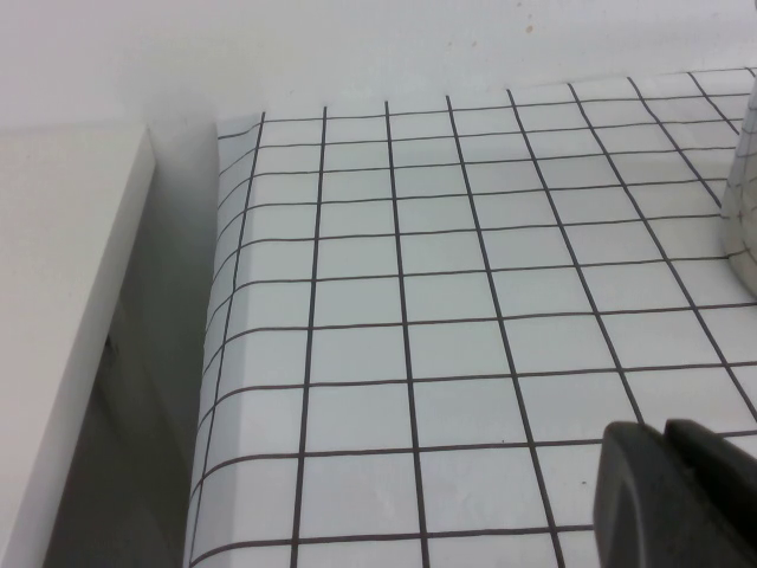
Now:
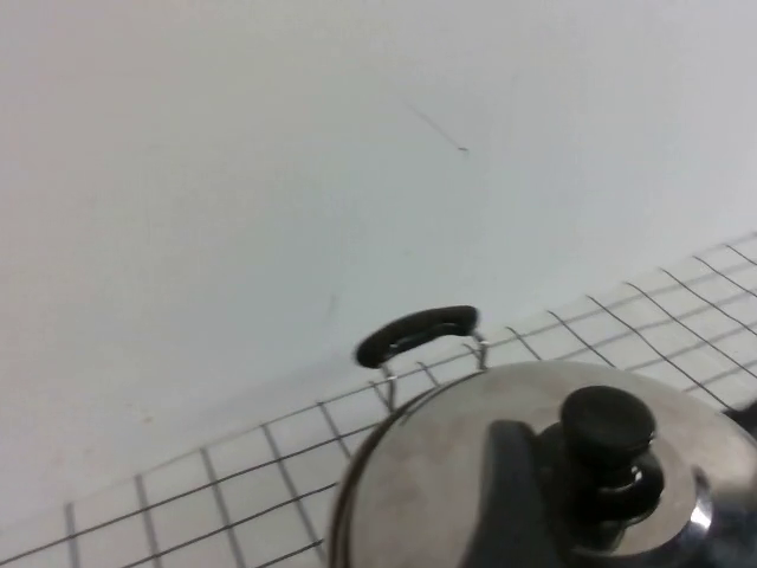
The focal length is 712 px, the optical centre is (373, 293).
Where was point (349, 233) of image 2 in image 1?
out of view
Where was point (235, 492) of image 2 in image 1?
[598, 112]
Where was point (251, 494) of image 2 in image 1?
[613, 115]
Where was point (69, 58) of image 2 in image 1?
out of view
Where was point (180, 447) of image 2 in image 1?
[549, 74]
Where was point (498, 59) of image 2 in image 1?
out of view
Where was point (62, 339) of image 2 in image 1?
out of view
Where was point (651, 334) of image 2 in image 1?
out of view
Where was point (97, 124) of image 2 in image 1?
out of view
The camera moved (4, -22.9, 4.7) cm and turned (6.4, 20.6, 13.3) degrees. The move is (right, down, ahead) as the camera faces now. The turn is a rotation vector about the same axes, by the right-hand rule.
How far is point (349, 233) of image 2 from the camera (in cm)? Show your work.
Match in image 1: out of view, so can't triangulate
Depth by eye ~ 52.3 cm
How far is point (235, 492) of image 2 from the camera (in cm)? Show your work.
Match in image 1: (598, 112)
Lens distortion: small
Corrected for the turn = (598, 112) rotated by (-6.4, -20.6, -13.3) degrees = (299, 185)
Shift in y = 185 - 492 = -307 px
Pixels from centre = 185 - 293 = -108 px
Depth = (focal length * move down - pixels from centre * move ahead) / shift = (712 * (-22.9) - (-108) * 4.7) / (-307) = (-16304.8 - (-507.6)) / (-307) = -15797.2 / (-307) = 51.5 cm
